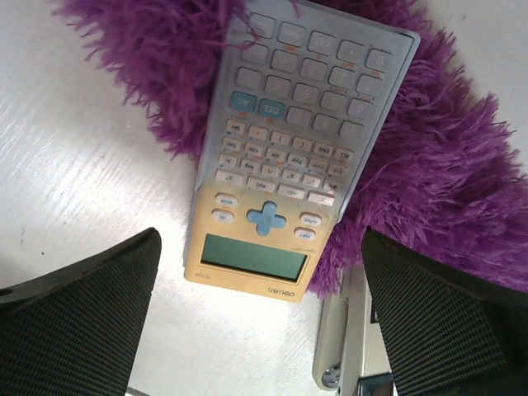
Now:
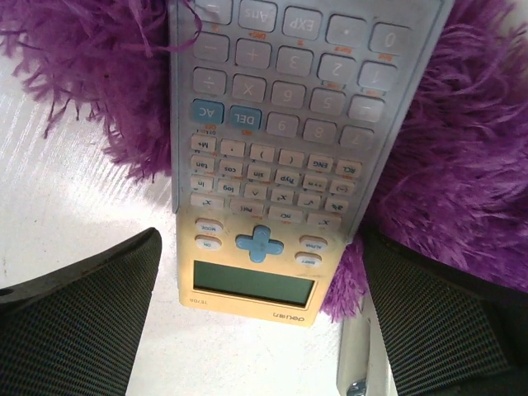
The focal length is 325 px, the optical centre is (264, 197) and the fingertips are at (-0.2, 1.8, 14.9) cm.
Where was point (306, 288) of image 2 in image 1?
[299, 262]
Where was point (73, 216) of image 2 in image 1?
[96, 192]
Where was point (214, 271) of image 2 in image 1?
[222, 244]
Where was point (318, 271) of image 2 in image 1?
[311, 246]
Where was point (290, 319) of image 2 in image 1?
[282, 294]
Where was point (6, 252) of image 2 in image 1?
[27, 222]
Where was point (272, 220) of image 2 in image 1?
[279, 196]
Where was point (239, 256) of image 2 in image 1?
[247, 229]
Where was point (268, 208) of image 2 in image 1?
[278, 185]
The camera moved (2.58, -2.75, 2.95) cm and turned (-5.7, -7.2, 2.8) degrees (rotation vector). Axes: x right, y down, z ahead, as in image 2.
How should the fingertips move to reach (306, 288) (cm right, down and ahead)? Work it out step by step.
Match in image 1: (299, 262)
Lens distortion: small
Corrected for the turn = (299, 262) rotated by (5.7, 7.2, -2.8) degrees = (343, 227)
Disparity in y = 227 - 288 = -61 px
Pixels from centre = 227 - 197 = 30 px
Depth = (focal length * move down - pixels from centre * move ahead) / disparity = (325 * (-2.75) - 30 * 2.95) / (-61) = (-893.75 - 88.5) / (-61) = -982.25 / (-61) = 16.1 cm
Right of the camera = (x - centre x) * depth / focal length = (306 - 264) * 16.1 / 325 = 2.1 cm
Down from the camera = (y - centre y) * depth / focal length = (288 - 197) * 16.1 / 325 = 4.5 cm
Offset = (right, down, depth) - fingertips = (2.1, 4.5, 16.1) - (-0.2, 1.8, 14.9) = (2.3, 2.7, 1.2) cm
Is that point where the fingertips would close? no
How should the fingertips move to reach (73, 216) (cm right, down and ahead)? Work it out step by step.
Match in image 1: (96, 192)
Lens distortion: small
Corrected for the turn = (96, 192) rotated by (5.7, 7.2, -2.8) degrees = (143, 168)
Disparity in x = 143 - 73 = 70 px
Pixels from centre = 143 - 264 = -121 px
Depth = (focal length * move right - pixels from centre * move ahead) / disparity = (325 * 2.58 - (-121) * 2.95) / 70 = (838.5 - (-356.95)) / 70 = 1195.45 / 70 = 17.1 cm
Right of the camera: about -10.2 cm
Down from the camera: about 1.0 cm
Offset = (right, down, depth) - fingertips = (-10.2, 1.0, 17.1) - (-0.2, 1.8, 14.9) = (-10.0, -0.8, 2.2) cm
Is that point where the fingertips would close? no
